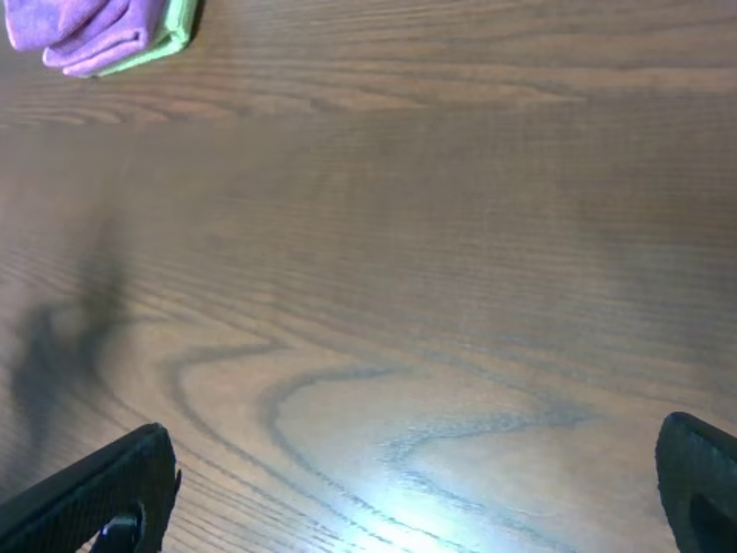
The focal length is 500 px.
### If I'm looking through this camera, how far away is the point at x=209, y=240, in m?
0.401 meters

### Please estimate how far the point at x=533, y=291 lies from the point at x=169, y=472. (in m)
0.214 meters

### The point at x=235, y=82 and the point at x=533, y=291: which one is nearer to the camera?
the point at x=533, y=291

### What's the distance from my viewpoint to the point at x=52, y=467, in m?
0.408 meters

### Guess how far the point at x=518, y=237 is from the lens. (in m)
0.281 meters

